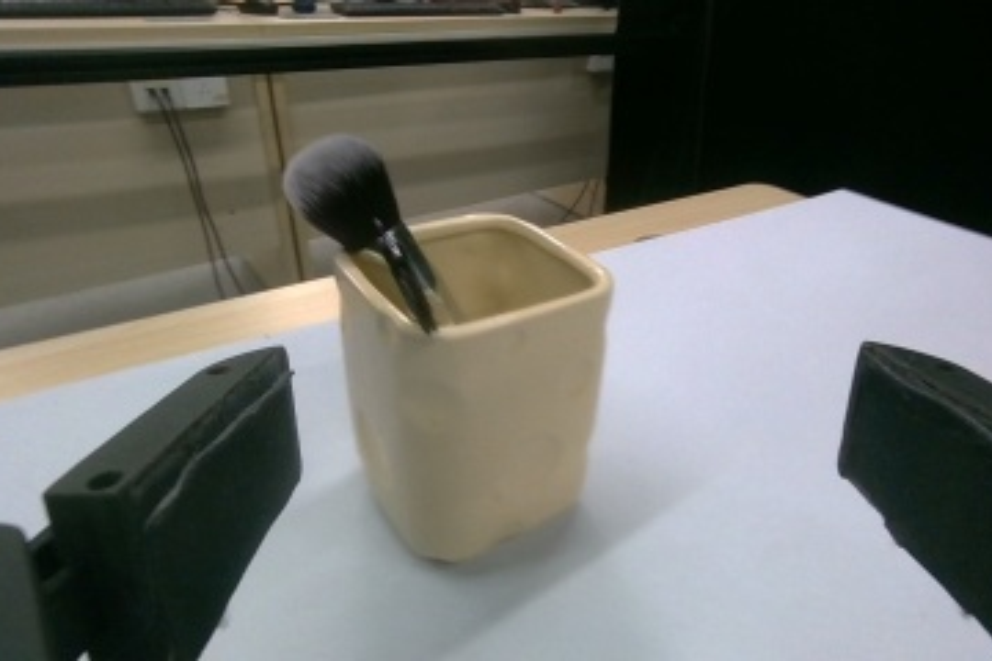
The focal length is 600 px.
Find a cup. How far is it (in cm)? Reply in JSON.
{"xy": [472, 395], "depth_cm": 18.5}
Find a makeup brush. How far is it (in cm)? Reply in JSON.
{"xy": [337, 185], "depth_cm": 19.4}
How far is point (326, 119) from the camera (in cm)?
137.7
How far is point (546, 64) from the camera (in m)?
1.669
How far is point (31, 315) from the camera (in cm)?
118.8
